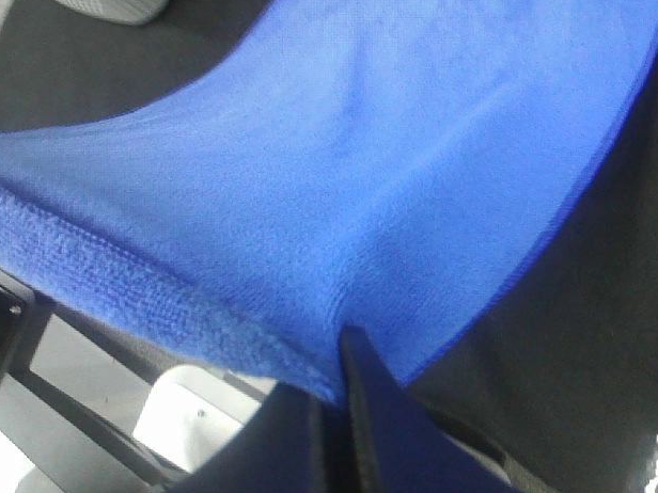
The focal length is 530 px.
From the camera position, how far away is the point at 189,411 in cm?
72.7

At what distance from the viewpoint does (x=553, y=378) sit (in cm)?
39.3

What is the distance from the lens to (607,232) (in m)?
0.39

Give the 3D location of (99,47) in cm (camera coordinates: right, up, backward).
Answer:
(-26.8, 23.3, -62.5)

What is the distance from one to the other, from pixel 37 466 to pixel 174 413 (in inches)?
7.69

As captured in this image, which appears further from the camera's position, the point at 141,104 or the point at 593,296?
the point at 141,104

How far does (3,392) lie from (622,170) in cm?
64.1

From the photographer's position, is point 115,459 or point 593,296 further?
point 115,459

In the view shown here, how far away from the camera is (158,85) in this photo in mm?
583

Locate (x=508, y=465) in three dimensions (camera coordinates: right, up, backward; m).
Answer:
(0.131, -0.160, -0.398)

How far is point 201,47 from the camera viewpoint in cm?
56.5

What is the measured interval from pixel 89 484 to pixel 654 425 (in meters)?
0.50

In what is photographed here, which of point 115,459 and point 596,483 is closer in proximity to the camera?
point 596,483

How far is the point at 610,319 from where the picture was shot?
383 millimetres

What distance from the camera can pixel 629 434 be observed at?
1.214ft

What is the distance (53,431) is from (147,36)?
0.43 metres

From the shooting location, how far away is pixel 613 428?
374 mm

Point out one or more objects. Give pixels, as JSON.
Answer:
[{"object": "towel", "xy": [342, 164]}]
